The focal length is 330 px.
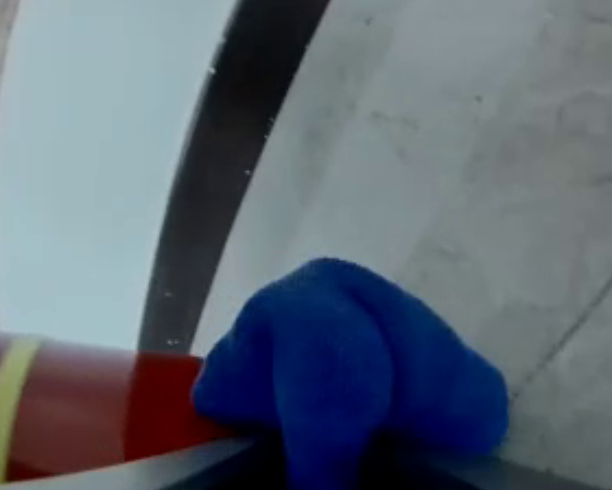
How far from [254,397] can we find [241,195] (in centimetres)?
33.4

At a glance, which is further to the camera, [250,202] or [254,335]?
[250,202]

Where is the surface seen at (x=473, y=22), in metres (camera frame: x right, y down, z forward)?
(0.081, -0.111, 0.136)

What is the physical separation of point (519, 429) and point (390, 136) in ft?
0.511

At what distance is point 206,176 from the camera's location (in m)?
0.386

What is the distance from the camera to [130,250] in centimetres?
41.8

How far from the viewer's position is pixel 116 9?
28.6cm

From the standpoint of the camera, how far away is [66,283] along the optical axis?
0.428 meters

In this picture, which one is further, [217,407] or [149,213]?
[149,213]

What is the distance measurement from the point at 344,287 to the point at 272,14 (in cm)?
33.3

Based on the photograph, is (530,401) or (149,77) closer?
(530,401)

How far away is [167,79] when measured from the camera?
0.328 meters

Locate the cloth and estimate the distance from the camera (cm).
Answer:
[339, 379], 8.6 cm

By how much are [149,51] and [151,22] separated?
0.098ft

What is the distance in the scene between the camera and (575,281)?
8.2cm

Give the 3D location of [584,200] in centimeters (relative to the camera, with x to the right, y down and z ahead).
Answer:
(8.7, -1.6, 8.4)

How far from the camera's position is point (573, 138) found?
0.293ft

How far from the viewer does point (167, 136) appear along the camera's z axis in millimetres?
357
